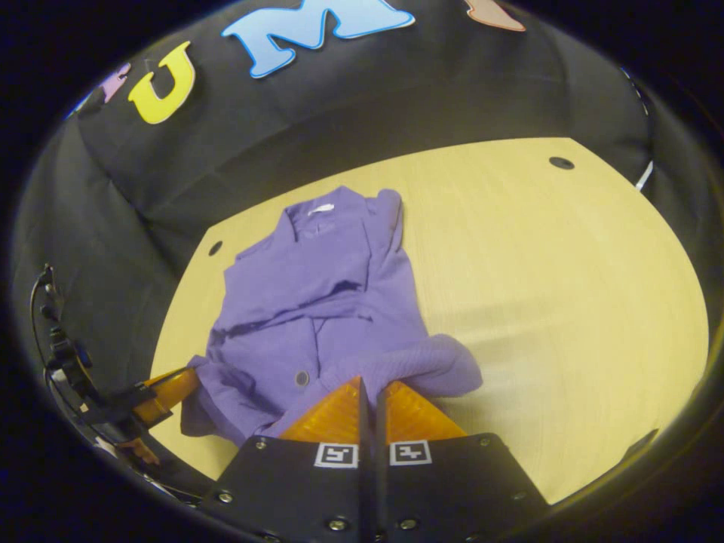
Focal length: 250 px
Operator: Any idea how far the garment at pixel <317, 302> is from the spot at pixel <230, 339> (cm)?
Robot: 17.1
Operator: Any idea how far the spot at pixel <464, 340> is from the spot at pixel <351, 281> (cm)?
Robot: 14.3
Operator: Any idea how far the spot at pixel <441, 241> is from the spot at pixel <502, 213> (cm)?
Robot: 11.2
